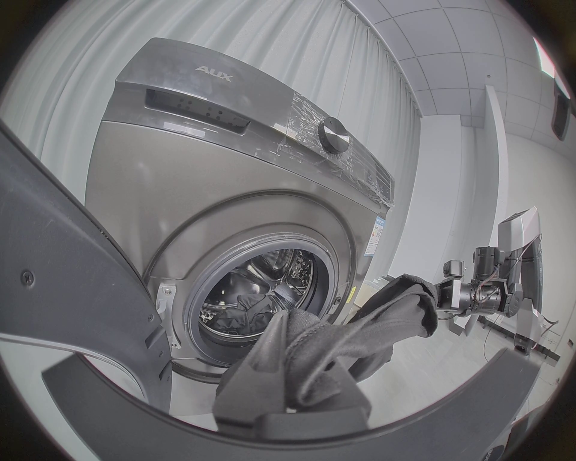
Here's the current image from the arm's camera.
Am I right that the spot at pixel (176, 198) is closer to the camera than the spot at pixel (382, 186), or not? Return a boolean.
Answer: True
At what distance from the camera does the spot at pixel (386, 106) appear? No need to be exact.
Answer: It's about 118 cm away.
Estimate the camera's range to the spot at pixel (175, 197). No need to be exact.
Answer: Somewhere near 14 cm.
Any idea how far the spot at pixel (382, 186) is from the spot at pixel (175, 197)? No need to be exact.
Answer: 41 cm or so.
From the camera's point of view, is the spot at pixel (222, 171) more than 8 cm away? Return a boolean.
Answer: True
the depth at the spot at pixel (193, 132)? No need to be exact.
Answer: Looks like 13 cm.
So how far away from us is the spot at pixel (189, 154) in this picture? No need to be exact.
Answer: 14 cm or so.
